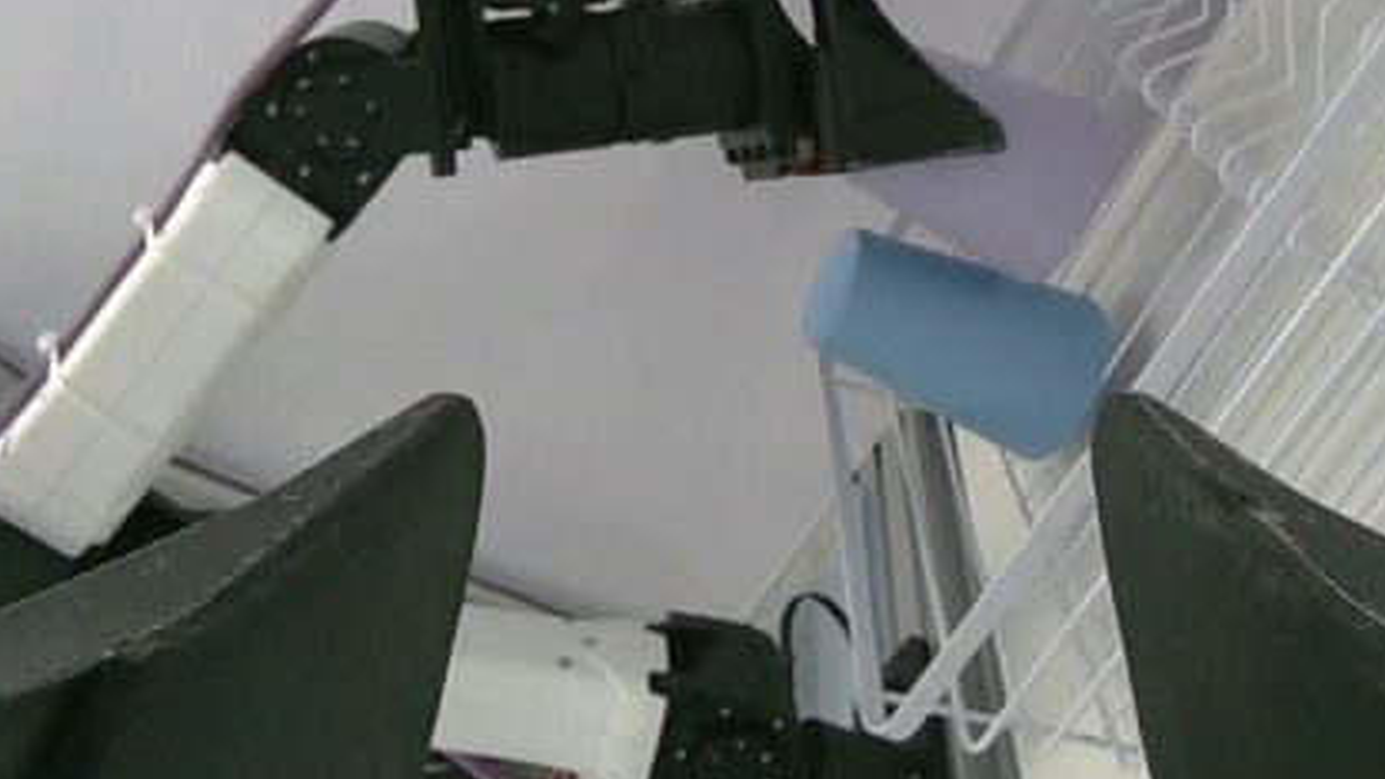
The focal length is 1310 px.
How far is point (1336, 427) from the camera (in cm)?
48.7
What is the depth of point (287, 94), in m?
0.476
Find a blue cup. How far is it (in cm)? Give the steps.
Position in the image: (1007, 354)
Opposite edges: (810, 295), (1097, 390)
Apparent span = √((1097 - 810)² + (390 - 295)²) = 302 px
Physical span ≈ 14.4 cm
Distance from the camera = focal length × physical span / apparent span = 1310 × 14.4 / 302 = 62.5 cm
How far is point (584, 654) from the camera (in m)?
0.590
